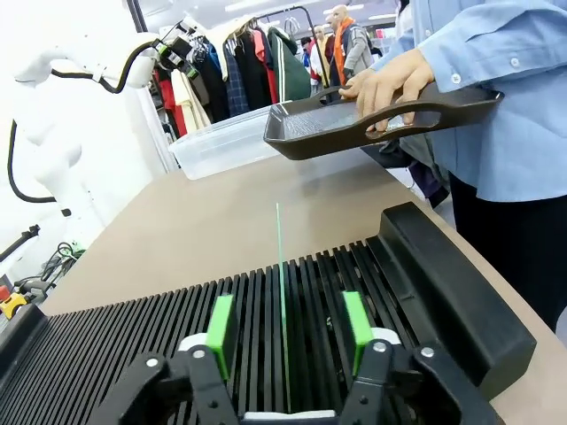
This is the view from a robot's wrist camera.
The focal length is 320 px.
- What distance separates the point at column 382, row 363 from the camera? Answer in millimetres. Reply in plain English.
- The depth of the point at column 382, row 363 is 90 mm.
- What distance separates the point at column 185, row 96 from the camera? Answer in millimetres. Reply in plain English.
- The depth of the point at column 185, row 96 is 1809 mm.
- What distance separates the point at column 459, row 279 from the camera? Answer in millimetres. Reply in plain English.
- The depth of the point at column 459, row 279 is 168 mm.
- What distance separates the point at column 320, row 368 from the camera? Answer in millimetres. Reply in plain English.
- The depth of the point at column 320, row 368 is 177 mm.
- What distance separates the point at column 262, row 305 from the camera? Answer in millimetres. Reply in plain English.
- The depth of the point at column 262, row 305 is 250 mm.
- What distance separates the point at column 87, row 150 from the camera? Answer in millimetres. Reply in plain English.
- The depth of the point at column 87, row 150 is 1785 mm.
